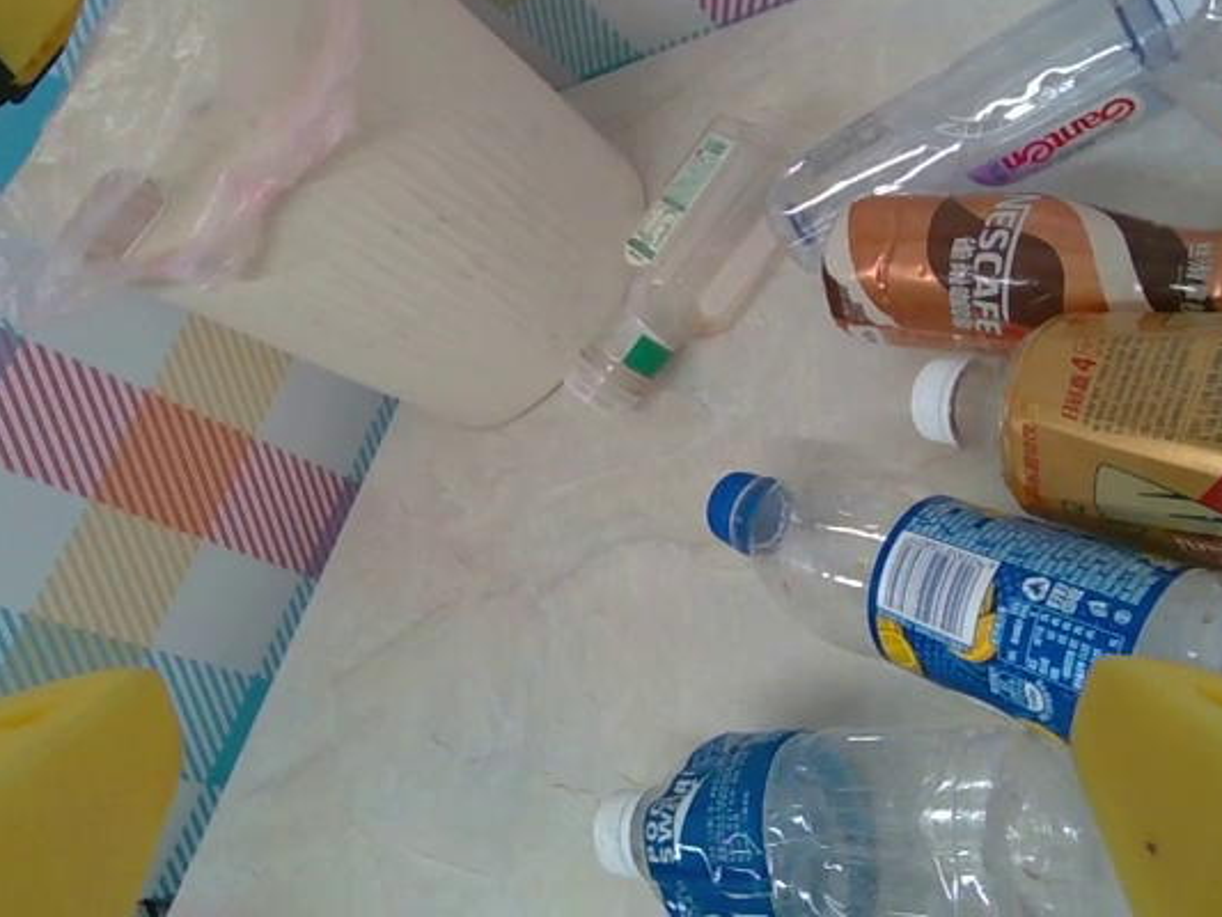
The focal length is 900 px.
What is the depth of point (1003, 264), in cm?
29.7
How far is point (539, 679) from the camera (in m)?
0.453
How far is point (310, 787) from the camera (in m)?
0.563
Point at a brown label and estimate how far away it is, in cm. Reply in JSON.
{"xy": [922, 269], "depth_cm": 31.6}
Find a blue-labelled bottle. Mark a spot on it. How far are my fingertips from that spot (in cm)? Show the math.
Where the fingertips would meet: at (622, 709), depth ≈ 9.3 cm
Blue-labelled bottle: at (993, 606), depth ≈ 24.2 cm
Forward = object depth − fingertip depth = 24.2 − 9.3 = 14.9 cm
Right of the fingertips ≈ 10.3 cm
Down from the fingertips ≈ 2.9 cm
Distance = √(forward² + right² + down²) = √(14.9² + 10.3² + 2.9²) = 18.3 cm
